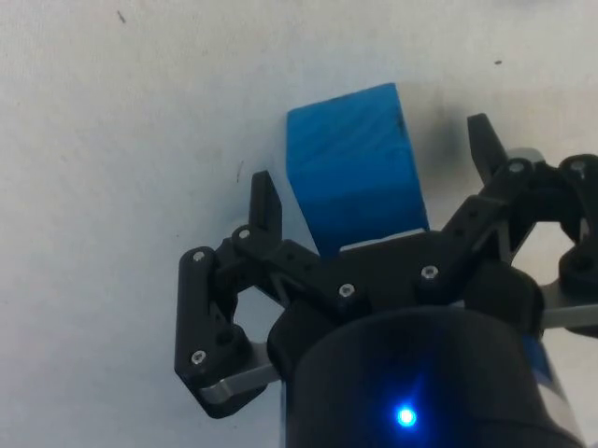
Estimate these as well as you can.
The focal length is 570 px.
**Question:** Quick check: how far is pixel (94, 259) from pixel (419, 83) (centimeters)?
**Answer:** 19.8 centimeters.

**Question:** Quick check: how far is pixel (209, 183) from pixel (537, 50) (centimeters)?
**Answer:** 15.9 centimeters.

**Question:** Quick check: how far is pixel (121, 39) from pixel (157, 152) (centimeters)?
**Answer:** 5.5 centimeters.

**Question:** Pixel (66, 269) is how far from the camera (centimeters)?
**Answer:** 32.4 centimeters.

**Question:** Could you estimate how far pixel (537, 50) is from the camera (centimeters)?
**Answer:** 23.7 centimeters.

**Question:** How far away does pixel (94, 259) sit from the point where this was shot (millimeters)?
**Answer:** 319 millimeters.

